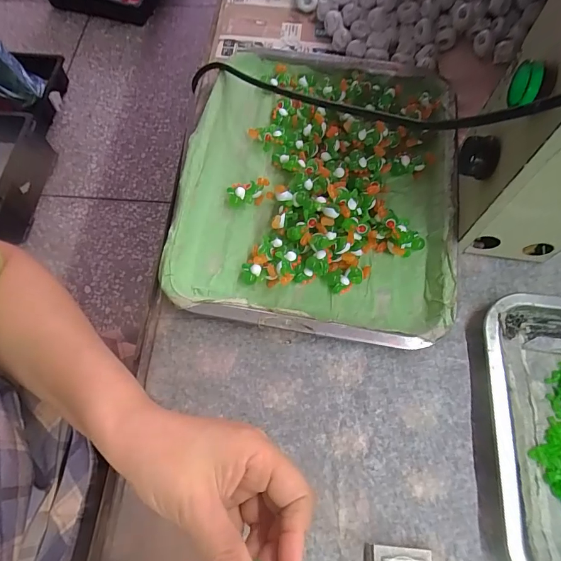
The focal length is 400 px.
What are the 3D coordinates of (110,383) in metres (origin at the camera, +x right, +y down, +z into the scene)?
(-0.103, 0.062, 0.242)

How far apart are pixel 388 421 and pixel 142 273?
38.66 inches

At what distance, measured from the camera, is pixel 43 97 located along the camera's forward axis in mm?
1393

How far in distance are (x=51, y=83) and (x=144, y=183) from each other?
1.826 feet

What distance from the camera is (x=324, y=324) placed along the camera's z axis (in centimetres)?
31.7

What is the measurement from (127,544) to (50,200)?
125.8 centimetres

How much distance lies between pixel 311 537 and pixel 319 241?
0.217 metres

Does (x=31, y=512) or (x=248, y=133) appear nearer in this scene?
(x=31, y=512)

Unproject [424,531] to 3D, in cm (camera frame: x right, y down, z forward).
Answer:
(9.9, 17.4, 27.7)

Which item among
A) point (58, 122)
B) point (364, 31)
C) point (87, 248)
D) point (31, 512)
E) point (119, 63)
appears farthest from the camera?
point (119, 63)

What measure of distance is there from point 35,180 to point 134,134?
362 mm

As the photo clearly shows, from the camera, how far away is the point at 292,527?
201 mm

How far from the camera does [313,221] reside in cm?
34.0

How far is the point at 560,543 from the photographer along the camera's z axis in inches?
10.70

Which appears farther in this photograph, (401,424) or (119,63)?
(119,63)

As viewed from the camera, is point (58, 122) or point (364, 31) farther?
point (58, 122)

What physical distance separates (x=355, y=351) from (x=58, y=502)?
0.262 metres

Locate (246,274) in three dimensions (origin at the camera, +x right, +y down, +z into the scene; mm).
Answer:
(-29, -5, 340)

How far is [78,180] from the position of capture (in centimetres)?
131.1

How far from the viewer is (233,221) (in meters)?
0.370

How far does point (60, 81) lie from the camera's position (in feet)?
4.731

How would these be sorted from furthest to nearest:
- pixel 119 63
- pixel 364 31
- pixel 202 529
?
1. pixel 119 63
2. pixel 364 31
3. pixel 202 529

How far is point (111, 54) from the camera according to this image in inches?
62.02
